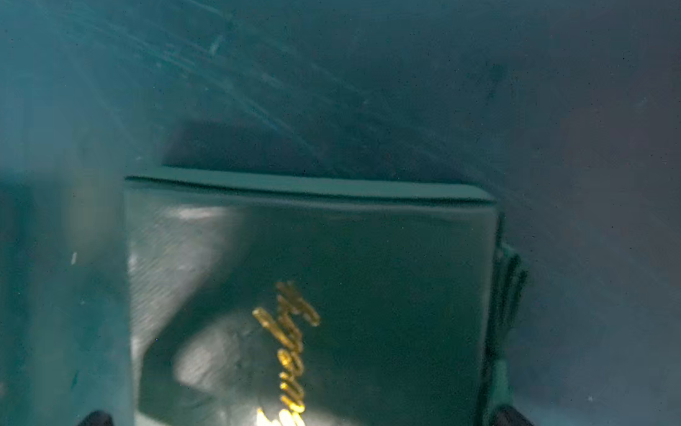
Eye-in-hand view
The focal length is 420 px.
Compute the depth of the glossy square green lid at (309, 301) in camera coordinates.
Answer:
Around 8.5 centimeters.
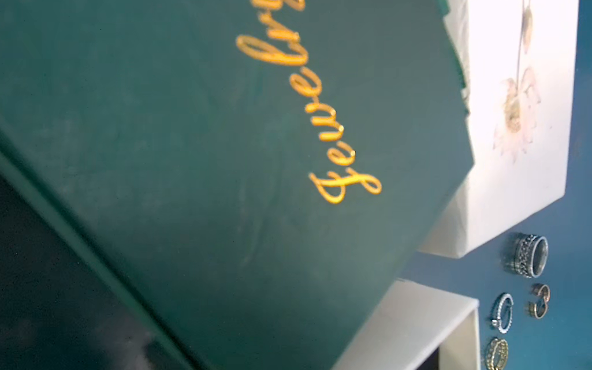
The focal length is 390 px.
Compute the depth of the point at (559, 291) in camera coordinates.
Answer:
Around 26.2 centimeters.
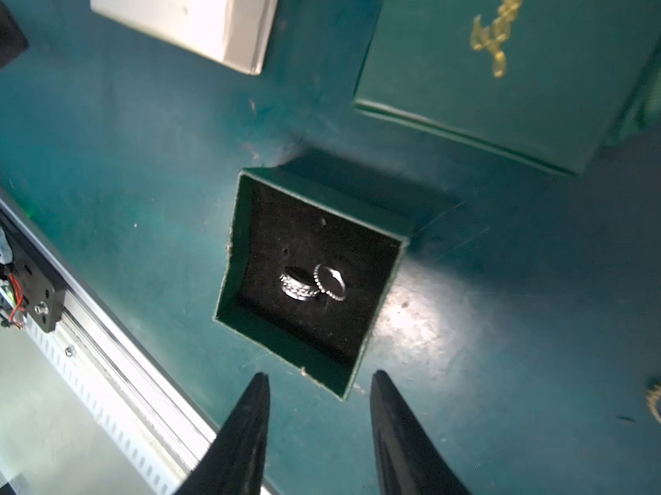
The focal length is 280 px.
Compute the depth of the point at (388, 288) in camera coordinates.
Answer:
Around 12.2 centimeters.
